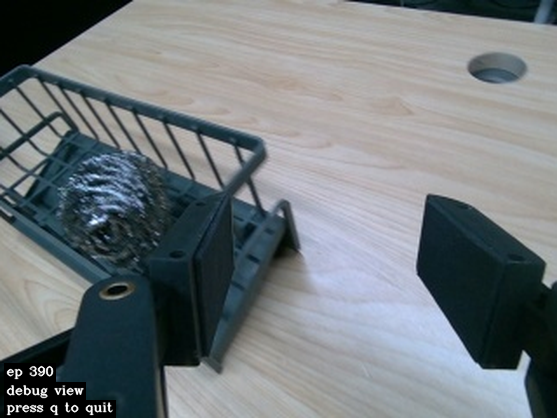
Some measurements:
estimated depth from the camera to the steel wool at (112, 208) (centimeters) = 18.7
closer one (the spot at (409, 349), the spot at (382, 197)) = spot at (409, 349)
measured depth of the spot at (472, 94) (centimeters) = 32.2
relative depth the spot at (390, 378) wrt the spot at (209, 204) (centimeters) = 10.8
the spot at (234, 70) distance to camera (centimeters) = 41.8
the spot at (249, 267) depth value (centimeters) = 22.3
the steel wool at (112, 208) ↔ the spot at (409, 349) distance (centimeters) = 17.5
